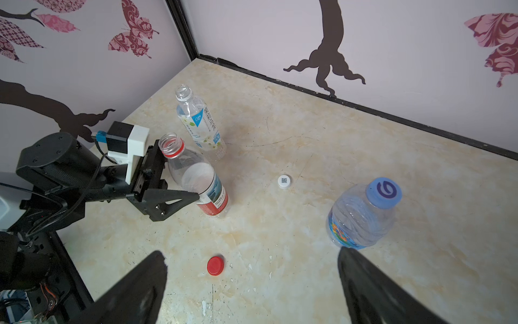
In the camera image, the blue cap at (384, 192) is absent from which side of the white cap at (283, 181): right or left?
Left
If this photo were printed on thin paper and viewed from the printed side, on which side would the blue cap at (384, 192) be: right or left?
Right
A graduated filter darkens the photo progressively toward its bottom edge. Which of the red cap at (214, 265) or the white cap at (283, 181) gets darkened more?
The red cap
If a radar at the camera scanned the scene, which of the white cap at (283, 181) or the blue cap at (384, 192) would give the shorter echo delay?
The blue cap
